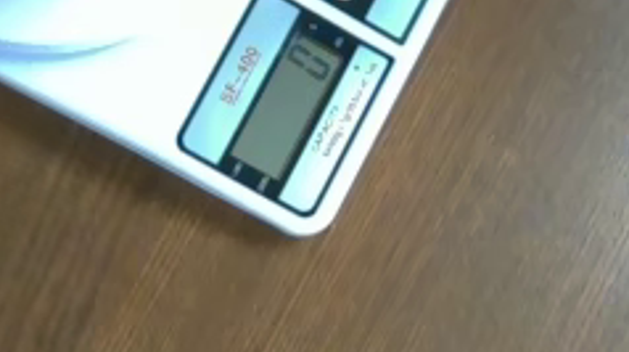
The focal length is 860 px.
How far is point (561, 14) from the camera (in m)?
0.332
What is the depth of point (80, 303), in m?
0.317
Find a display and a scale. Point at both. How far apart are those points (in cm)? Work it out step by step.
Display: pixel (302, 80), depth ≈ 30.8 cm
Scale: pixel (225, 43), depth ≈ 30.5 cm
Offset across the image ≈ 3.0 cm
Depth offset = 30.8 − 30.5 = 0.3 cm
Distance = √(offset across the image² + depth offset²) = √(3.0² + 0.3²) = 3.0 cm
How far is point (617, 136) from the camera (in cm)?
32.8
